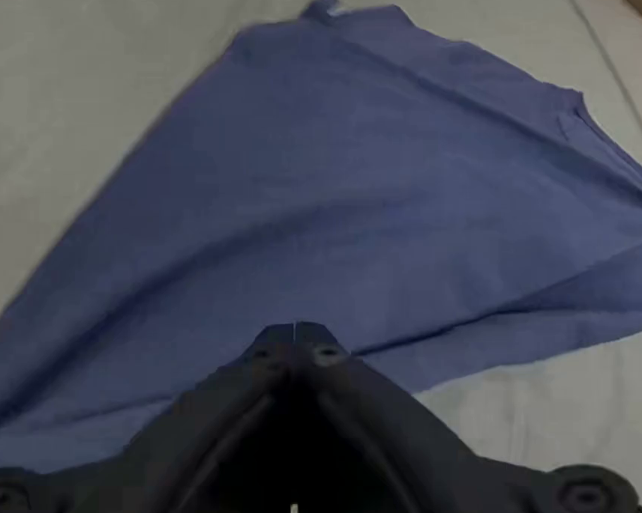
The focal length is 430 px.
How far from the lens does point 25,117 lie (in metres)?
0.255

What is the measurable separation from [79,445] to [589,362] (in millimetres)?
297

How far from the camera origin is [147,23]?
33.3 cm

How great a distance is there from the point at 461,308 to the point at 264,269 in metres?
0.120

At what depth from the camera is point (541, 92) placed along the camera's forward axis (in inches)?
15.68

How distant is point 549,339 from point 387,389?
216 millimetres

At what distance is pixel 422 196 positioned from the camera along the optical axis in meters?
0.294

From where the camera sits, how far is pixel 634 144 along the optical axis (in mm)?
396

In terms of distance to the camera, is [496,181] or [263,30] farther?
[263,30]

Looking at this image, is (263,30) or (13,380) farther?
(263,30)

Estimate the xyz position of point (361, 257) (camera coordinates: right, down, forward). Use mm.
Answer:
(24, 1, 260)

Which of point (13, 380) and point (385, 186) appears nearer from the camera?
point (13, 380)

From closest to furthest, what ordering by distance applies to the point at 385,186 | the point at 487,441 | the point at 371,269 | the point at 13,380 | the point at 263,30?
the point at 13,380 → the point at 487,441 → the point at 371,269 → the point at 385,186 → the point at 263,30

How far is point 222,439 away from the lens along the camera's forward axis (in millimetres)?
75

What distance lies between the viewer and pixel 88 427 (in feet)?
0.583

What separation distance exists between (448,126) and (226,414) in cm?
32.0

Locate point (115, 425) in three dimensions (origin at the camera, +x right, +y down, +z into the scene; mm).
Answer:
(-94, 86, 181)

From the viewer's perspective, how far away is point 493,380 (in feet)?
0.770

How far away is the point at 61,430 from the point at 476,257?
258mm

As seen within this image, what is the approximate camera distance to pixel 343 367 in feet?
0.303

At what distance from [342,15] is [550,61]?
277 millimetres

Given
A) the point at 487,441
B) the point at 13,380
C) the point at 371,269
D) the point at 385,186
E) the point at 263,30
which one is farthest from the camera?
the point at 263,30

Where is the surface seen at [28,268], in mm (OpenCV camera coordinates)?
(-165, 15, 208)
